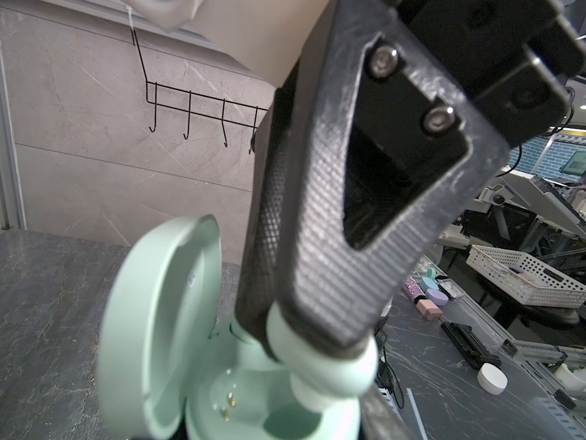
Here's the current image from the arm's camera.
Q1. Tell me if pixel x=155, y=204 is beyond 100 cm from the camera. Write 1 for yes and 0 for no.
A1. 0

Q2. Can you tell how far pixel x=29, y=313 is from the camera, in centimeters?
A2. roughly 38.9 cm

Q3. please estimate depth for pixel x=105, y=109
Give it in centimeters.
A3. roughly 52.1 cm

